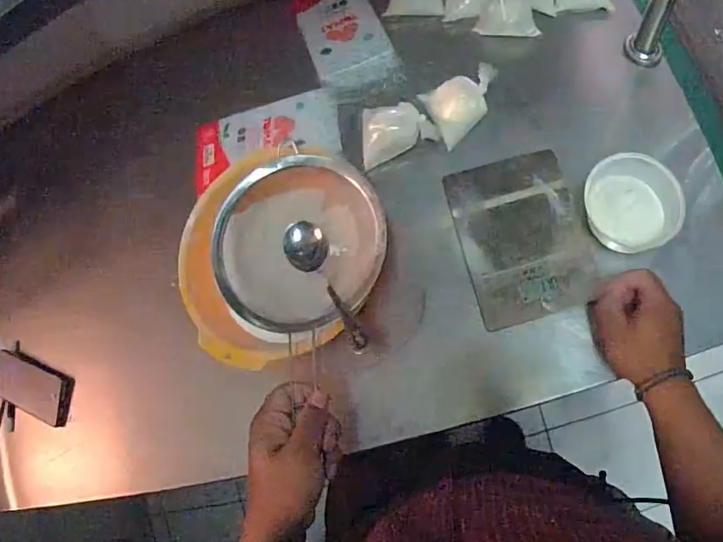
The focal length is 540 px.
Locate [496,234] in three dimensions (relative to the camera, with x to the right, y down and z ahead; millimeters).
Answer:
(148, -41, 579)

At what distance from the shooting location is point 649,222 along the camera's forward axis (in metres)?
0.511

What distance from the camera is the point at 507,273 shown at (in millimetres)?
566

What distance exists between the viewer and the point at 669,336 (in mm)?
451

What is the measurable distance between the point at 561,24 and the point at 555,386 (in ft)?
1.582

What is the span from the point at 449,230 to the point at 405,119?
14.3 centimetres

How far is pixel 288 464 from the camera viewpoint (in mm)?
407

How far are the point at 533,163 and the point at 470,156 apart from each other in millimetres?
75

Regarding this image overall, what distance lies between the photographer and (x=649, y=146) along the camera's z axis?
574mm

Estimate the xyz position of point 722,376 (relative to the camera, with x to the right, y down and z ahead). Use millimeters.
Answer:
(951, 282, 1166)

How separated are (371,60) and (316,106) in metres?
0.099

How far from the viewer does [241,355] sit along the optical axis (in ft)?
1.739

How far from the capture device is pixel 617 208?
52.0 cm

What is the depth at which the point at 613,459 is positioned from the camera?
116.0 centimetres

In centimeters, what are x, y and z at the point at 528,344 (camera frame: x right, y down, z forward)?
(17.8, 8.0, 55.1)

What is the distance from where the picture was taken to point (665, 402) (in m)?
0.413
